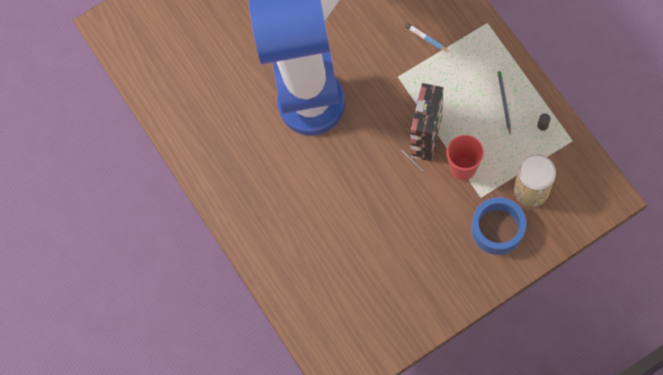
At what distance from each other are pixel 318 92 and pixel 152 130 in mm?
371

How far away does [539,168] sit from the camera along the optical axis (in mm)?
2213

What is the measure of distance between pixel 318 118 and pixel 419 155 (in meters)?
0.205

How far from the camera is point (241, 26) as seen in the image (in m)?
2.466

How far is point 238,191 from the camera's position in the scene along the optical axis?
2369mm

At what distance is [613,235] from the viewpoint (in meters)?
2.954

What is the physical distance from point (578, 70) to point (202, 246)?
1.023 metres

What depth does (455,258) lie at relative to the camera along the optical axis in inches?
90.63

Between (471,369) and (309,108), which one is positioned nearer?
(309,108)

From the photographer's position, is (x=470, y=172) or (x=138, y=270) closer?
(x=470, y=172)

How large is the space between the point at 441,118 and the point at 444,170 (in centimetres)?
10.0

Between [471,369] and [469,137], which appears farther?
[471,369]

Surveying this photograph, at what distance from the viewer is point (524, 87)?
2387mm

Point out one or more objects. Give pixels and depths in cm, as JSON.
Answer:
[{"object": "pencil", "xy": [504, 101], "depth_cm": 237.4}, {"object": "cylinder", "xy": [543, 122], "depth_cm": 232.4}]

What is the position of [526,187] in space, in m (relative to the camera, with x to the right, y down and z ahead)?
(0.348, -0.001, 2.214)

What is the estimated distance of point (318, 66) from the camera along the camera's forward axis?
6.838 ft

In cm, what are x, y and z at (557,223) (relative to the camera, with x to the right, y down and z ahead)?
(42.1, 6.8, 230.7)

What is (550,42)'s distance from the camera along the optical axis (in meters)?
3.104
